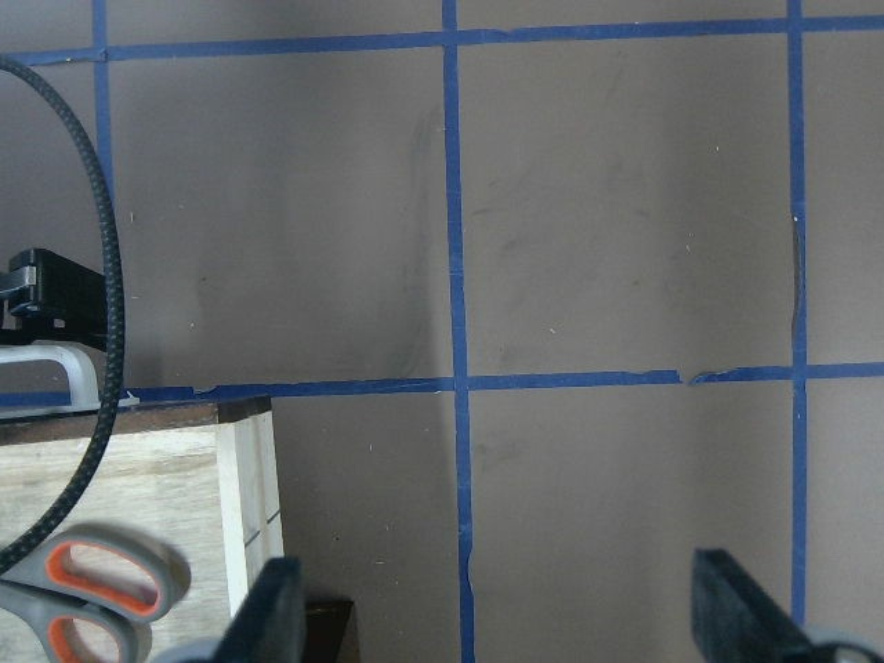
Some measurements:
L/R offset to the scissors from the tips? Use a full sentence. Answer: I need to move sideways to line up with the scissors, and the move is 9 inches to the left.
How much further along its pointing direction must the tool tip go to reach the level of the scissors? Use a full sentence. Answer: The remaining forward travel before the fingers are even with the scissors is 6 inches.
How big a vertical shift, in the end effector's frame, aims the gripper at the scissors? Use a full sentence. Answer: In the gripper frame, the vertical correction needed to align with the scissors is 4 inches down.
